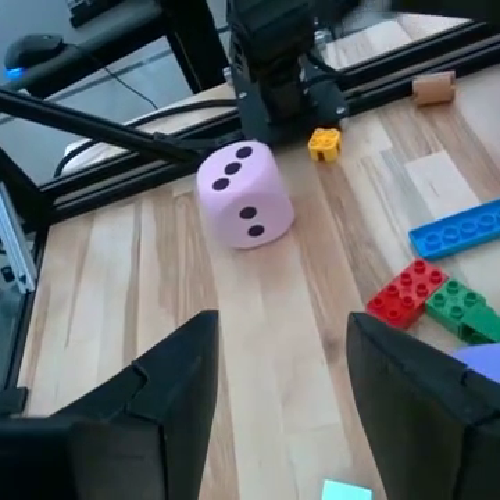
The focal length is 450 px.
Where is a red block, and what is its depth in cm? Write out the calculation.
Pixel: (404, 293)
Endpoints: (392, 280), (424, 308)
Span in pixels = sqrt((424 - 392)^2 + (308 - 280)^2) = 43 px
Real span: about 3.4 cm
Depth = focal length * real span / span in pixels = 450 * 3.4 / 43 = 35.6 cm
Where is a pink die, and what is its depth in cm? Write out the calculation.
Pixel: (245, 197)
Endpoints: (225, 145), (259, 246)
Span in pixels = sqrt((259 - 225)^2 + (246 - 145)^2) = 107 px
Real span: about 10.6 cm
Depth = focal length * real span / span in pixels = 450 * 10.6 / 107 = 44.6 cm
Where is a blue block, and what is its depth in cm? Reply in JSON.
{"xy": [471, 225], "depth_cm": 39.4}
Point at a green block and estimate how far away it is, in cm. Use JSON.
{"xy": [478, 318], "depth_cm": 32.5}
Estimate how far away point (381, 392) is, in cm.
8.5
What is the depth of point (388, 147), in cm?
49.7
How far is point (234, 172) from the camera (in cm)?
44.3
